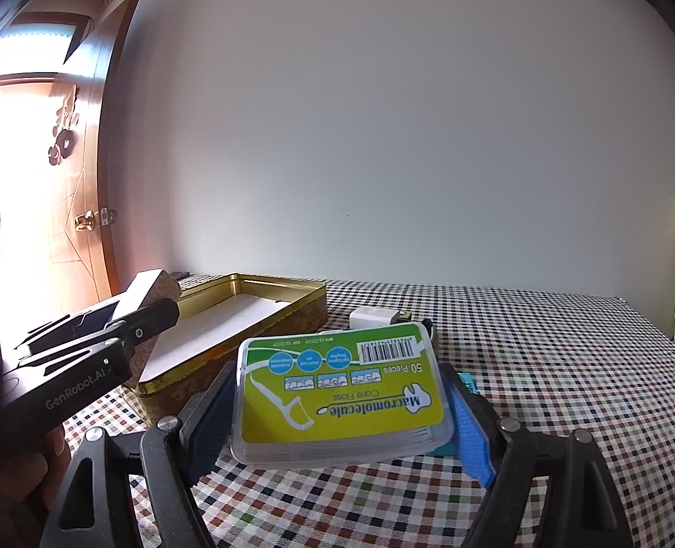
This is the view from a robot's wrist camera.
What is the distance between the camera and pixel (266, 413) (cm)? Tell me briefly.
Maybe 8.4 cm.

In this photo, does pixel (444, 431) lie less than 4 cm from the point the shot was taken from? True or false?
false

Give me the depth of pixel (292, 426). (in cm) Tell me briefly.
Somewhere near 8.1 cm.

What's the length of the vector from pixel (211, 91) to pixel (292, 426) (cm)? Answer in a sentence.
It's about 78.8 cm.

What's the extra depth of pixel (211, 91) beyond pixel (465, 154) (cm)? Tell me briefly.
by 12.2 cm

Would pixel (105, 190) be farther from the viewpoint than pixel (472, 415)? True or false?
true

